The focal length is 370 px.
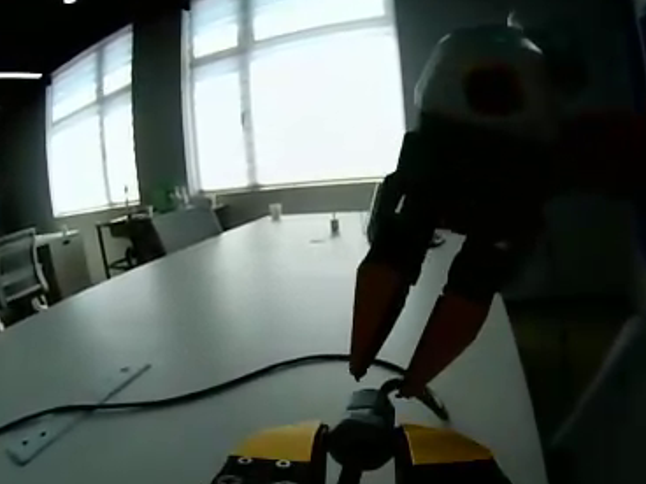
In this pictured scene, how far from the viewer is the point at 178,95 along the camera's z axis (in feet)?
9.705

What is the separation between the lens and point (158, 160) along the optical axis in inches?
125.16

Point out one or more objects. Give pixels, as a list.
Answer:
- gland [360,414]

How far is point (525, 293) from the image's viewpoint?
2312 millimetres

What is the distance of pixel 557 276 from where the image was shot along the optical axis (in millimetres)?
2198

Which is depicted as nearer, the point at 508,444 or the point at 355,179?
the point at 508,444

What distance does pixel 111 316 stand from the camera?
79.7 cm

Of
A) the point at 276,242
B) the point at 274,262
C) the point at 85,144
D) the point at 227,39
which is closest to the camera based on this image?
the point at 274,262

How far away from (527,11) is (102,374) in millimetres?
2737

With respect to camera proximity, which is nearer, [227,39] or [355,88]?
[355,88]

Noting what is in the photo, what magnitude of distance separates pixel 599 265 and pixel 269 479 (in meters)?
2.746

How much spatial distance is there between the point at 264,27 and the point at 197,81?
77.0 centimetres

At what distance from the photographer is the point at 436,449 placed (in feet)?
0.289

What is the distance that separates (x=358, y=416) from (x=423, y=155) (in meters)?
0.134

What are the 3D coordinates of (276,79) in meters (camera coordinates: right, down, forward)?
(-0.375, -1.245, 2.657)

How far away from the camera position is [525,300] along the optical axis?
7.592ft

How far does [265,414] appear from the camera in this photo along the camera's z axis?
16.55 inches

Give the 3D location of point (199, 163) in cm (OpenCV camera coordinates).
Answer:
(-109.2, -68.7, 309.8)
